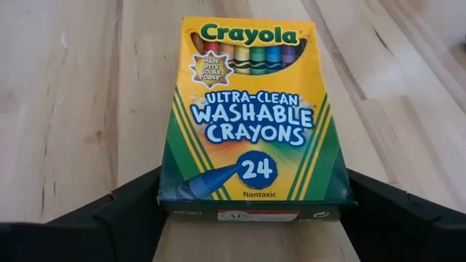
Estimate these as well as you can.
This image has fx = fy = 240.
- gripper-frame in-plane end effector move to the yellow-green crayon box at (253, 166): 0.3 cm to the left, 1.4 cm up.
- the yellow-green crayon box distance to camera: 8.6 cm.
